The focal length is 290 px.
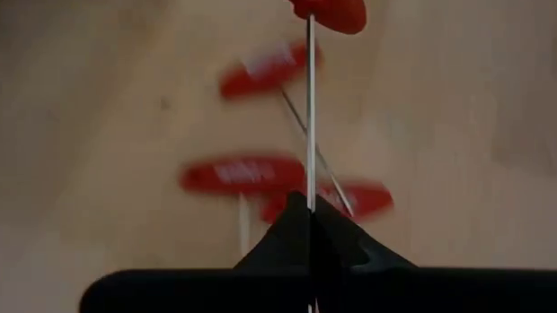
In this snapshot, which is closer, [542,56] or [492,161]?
[492,161]

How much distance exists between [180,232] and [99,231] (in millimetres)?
53

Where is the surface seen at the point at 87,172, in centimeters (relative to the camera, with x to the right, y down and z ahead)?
(-13.3, 1.1, 20.0)

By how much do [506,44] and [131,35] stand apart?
0.992ft

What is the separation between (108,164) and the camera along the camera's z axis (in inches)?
7.96

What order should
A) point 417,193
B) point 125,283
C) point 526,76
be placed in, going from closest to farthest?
point 125,283 < point 417,193 < point 526,76

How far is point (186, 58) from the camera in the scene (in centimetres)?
23.2

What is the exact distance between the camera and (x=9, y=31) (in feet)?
0.811

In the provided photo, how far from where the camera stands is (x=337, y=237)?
0.072m

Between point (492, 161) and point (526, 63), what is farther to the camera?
point (526, 63)

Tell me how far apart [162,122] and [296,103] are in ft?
0.327

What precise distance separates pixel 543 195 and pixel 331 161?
13.6 centimetres

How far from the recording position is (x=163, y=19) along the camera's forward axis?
24.7 centimetres

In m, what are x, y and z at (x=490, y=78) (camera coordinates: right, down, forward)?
(0.158, -0.058, 0.216)

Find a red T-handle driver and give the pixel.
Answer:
(311,111)

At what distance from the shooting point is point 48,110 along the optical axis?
0.718 ft

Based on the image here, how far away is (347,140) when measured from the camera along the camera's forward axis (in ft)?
0.665

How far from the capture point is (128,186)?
19.6 cm
